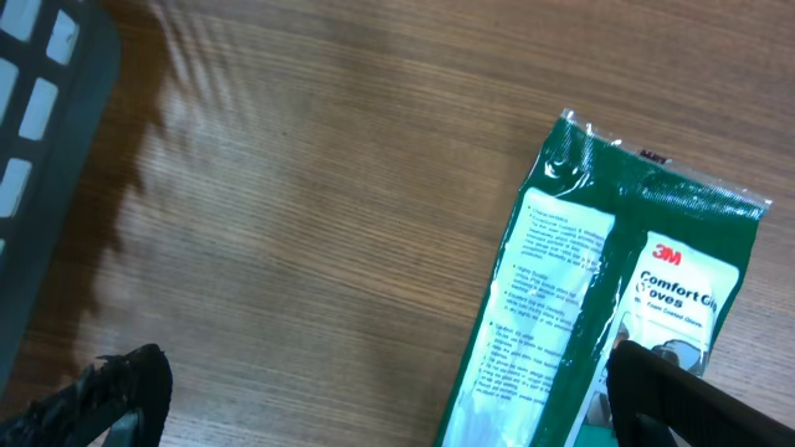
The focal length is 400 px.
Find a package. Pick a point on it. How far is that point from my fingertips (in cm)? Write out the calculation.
Where the fingertips would meet: at (394, 367), depth ≈ 9.5 cm
Package: at (625, 253), depth ≈ 22.1 cm
Forward = object depth - fingertip depth = 22.1 - 9.5 = 12.6 cm
Right of the fingertips ≈ 12.6 cm
Down from the fingertips ≈ -1.8 cm
Distance = √(forward² + right² + down²) = √(12.6² + 12.6² + (-1.8)²) = 17.9 cm
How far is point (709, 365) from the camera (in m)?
0.233
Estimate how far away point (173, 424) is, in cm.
8.7
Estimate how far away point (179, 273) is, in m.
0.227
